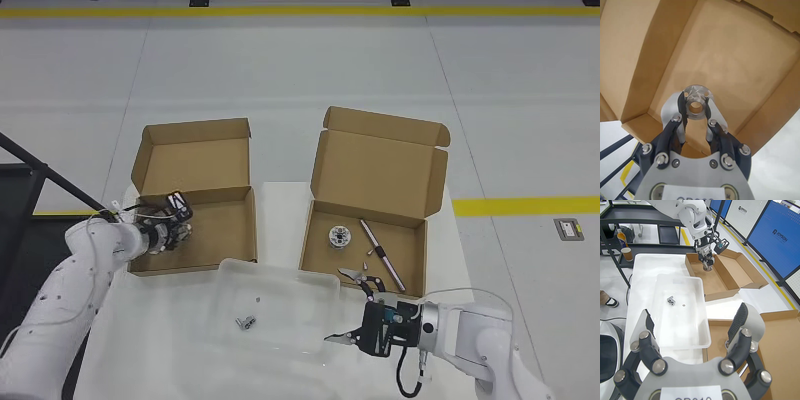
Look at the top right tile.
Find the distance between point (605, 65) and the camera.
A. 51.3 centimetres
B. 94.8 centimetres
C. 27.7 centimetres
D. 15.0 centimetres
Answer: D.
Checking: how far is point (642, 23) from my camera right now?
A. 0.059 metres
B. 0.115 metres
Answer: B.
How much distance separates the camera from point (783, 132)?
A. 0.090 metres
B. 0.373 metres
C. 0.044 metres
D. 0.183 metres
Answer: D.
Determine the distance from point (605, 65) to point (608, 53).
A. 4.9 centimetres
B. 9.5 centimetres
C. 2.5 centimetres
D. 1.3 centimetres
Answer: C.
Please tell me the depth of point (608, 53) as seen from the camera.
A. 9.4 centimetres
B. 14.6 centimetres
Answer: B.
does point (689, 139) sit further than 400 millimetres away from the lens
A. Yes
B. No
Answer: B.
